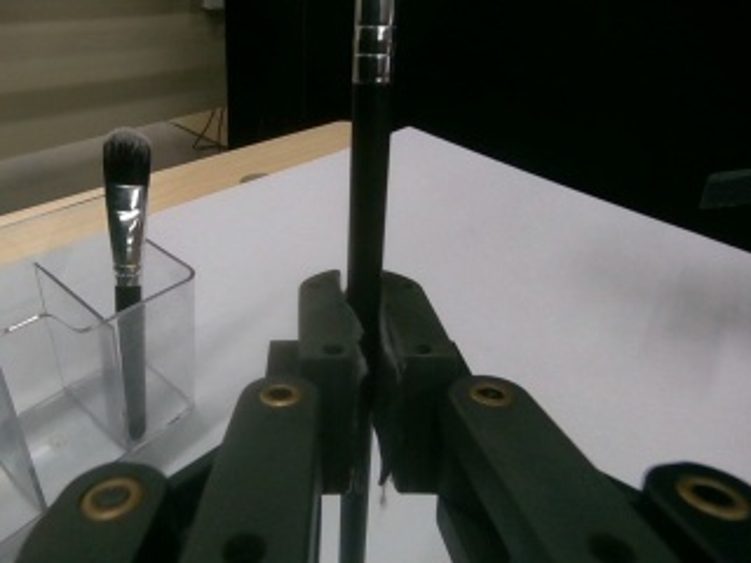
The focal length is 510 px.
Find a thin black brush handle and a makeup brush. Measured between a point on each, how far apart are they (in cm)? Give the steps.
Thin black brush handle: at (125, 292), depth ≈ 22.8 cm
Makeup brush: at (125, 146), depth ≈ 22.0 cm
Offset across the image ≈ 6.3 cm
Depth offset = 22.8 - 22.0 = 0.8 cm
Distance = sqrt(offset across the image^2 + depth offset^2) = sqrt(6.3^2 + 0.8^2) = 6.4 cm
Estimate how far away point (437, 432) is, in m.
0.077
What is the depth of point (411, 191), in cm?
51.7
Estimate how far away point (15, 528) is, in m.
0.200
